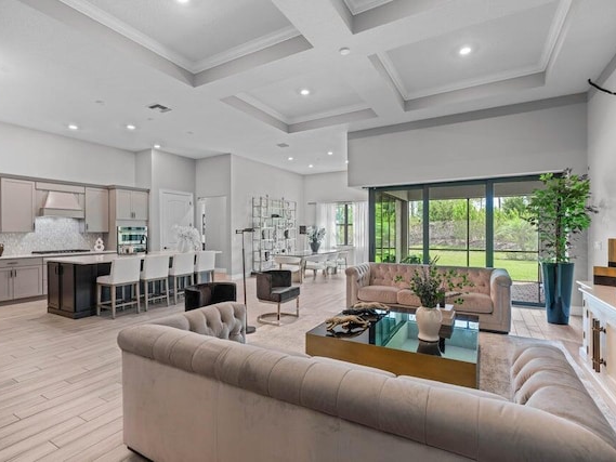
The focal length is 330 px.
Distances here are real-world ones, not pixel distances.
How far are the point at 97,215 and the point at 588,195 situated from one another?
9.42 meters

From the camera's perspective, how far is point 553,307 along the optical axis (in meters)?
4.59

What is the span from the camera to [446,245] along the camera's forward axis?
638 centimetres

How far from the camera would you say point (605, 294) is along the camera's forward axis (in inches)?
110

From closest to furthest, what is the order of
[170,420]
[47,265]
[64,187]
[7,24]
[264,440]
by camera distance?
[264,440]
[170,420]
[7,24]
[47,265]
[64,187]

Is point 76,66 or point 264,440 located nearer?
point 264,440

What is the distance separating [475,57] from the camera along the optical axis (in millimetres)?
4286

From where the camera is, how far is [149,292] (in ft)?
19.8

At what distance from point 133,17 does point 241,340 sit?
348 cm

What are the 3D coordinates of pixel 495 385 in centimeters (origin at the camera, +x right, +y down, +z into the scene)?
(162, 134, 278)

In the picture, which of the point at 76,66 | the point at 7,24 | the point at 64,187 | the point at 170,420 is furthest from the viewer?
the point at 64,187

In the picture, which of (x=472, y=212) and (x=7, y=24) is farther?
(x=472, y=212)

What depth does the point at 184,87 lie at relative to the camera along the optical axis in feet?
15.2

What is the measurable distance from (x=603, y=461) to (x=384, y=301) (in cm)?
403

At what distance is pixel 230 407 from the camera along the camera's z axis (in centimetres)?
145

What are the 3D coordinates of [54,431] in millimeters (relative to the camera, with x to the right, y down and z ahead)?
(-1714, 1357, 2248)

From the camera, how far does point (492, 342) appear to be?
387 centimetres

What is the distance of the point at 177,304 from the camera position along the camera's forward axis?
5977 millimetres

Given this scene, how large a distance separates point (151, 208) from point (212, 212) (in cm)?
167

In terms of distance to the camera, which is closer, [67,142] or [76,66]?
[76,66]

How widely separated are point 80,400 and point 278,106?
511 centimetres

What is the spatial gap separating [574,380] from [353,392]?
2.80 feet

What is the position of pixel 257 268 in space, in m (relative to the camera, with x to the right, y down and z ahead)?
(-1.50, 1.13, 9.72)
